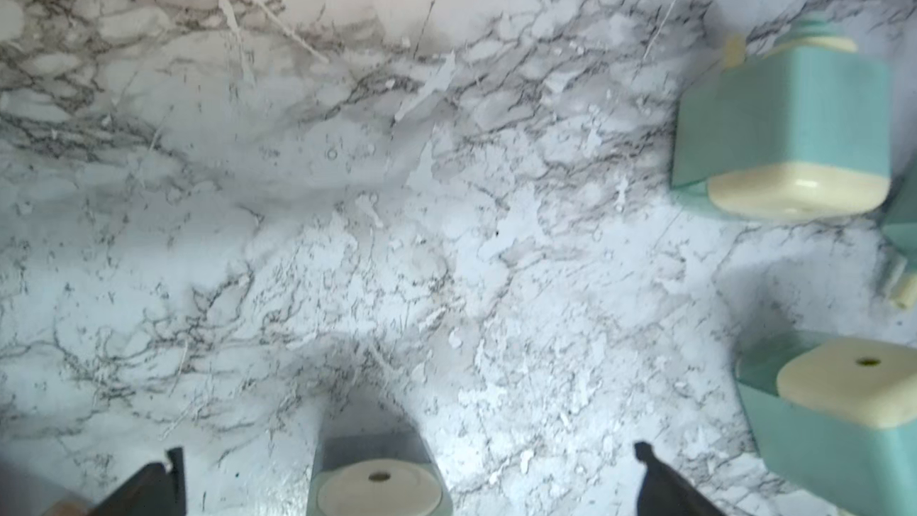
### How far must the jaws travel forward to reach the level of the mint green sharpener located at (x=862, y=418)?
~3.2 in.

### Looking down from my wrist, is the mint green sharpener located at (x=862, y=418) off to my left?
No.

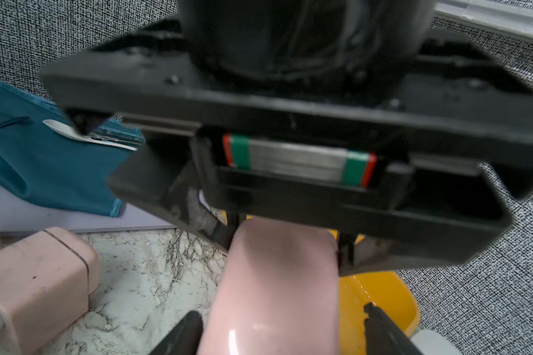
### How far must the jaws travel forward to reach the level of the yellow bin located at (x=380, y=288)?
~9.4 in.

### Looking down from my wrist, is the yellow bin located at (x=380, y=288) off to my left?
No.

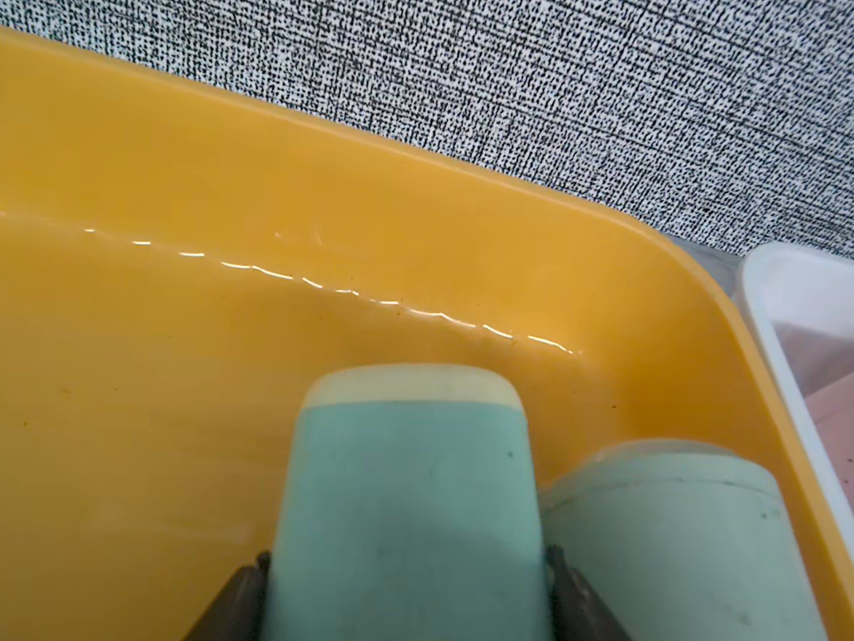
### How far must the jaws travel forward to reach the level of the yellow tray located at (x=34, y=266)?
~4.5 in.

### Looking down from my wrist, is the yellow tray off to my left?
Yes.

